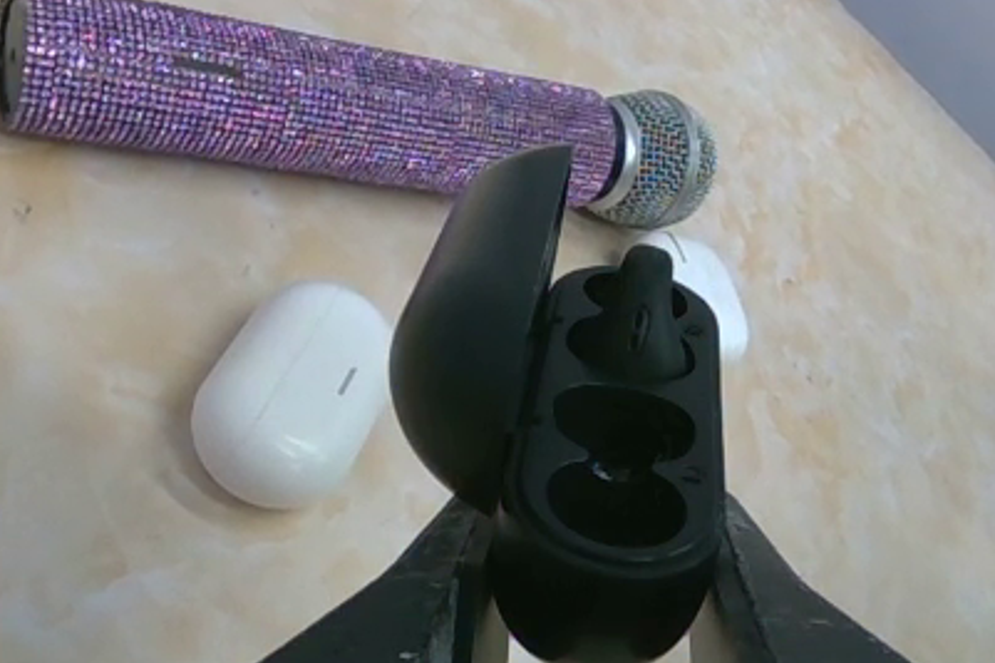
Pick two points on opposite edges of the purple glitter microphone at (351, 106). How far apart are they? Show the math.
True span ≈ 3.8 cm
Opposite edges: (341, 177), (361, 44)
Span in pixels = √((361 - 341)² + (177 - 44)²) = 134 px
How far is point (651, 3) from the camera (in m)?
0.530
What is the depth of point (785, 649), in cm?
9.6
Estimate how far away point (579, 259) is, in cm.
38.4
